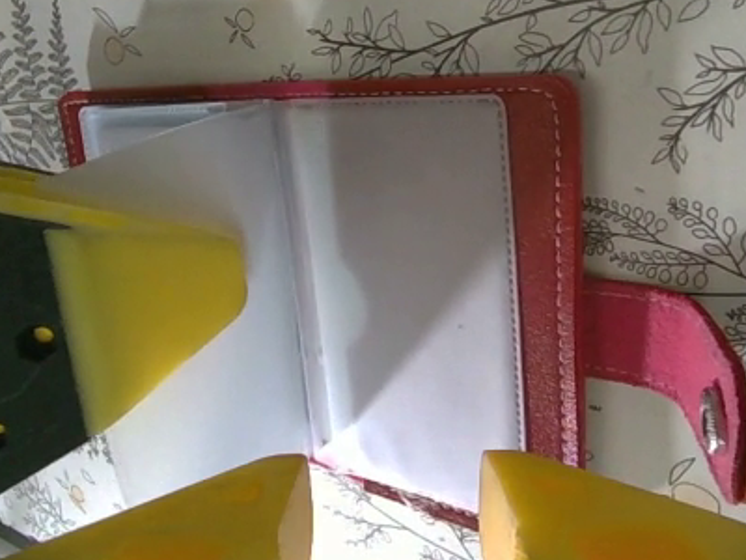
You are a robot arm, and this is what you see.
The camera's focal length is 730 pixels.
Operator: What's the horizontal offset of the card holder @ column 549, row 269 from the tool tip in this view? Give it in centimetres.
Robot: 3.1 centimetres to the right
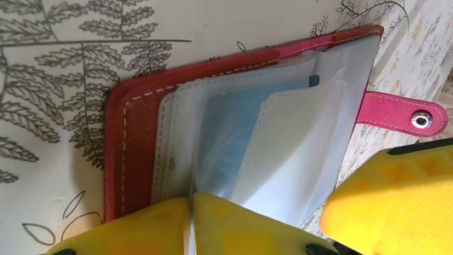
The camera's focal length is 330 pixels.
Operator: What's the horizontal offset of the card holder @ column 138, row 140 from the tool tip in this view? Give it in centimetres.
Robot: 1.2 centimetres to the left
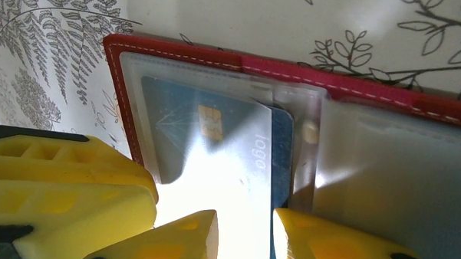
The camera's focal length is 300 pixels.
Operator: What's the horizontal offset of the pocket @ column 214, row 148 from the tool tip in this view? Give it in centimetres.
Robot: 1.1 centimetres to the left
